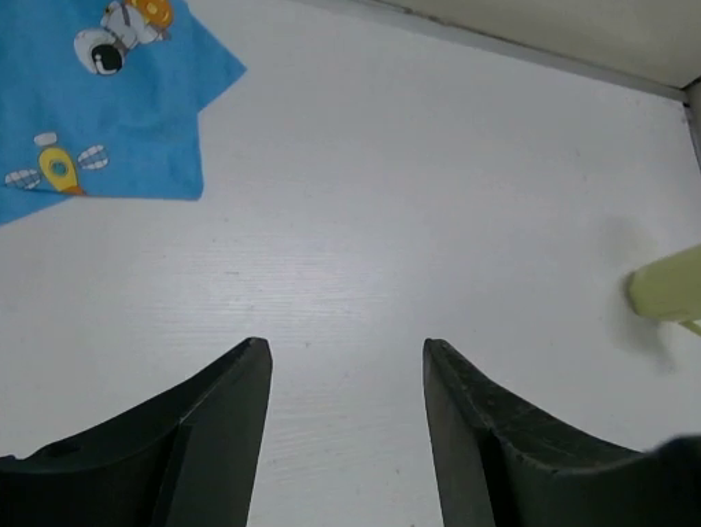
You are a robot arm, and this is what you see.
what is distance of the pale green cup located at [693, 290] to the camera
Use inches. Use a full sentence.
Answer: From where the picture was taken, the pale green cup located at [693, 290] is about 21.8 in away.
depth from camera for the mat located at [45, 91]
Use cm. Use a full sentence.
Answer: The mat located at [45, 91] is at a depth of 38.7 cm.
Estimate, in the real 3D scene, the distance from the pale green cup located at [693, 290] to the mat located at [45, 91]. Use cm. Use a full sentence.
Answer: Measured in 3D, the distance from the pale green cup located at [693, 290] to the mat located at [45, 91] is 62.0 cm.
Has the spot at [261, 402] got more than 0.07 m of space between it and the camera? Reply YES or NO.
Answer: YES.
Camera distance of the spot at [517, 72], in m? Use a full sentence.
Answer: Looking through the camera, the spot at [517, 72] is about 0.649 m away.
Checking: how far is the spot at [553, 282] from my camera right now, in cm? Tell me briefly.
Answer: The spot at [553, 282] is at a depth of 57.4 cm.
